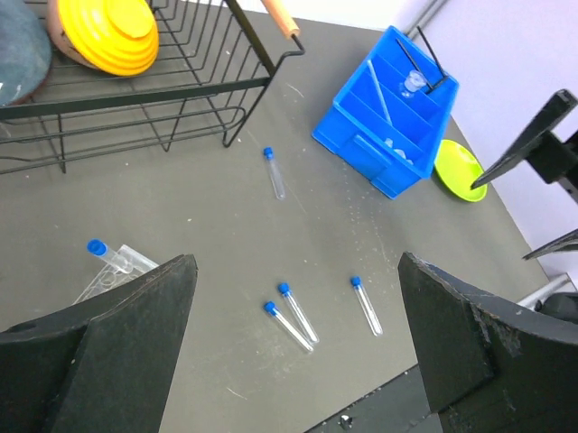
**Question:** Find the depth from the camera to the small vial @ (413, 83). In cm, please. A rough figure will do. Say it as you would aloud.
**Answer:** Sixty-eight centimetres

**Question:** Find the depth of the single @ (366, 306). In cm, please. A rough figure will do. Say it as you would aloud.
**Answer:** Fifty-one centimetres

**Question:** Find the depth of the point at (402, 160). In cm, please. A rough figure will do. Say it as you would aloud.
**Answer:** Fifty-six centimetres

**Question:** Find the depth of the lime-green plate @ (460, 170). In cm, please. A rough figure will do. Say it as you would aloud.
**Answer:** Seventy-six centimetres

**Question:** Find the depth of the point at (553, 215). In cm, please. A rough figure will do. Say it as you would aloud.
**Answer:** Seventy-five centimetres

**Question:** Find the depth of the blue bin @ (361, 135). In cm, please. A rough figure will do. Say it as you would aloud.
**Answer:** Fifty-six centimetres

